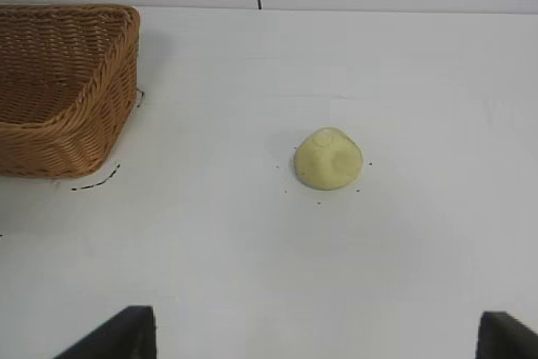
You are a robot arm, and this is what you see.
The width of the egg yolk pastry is 5.8 cm.
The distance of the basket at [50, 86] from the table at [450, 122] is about 42.6 cm.
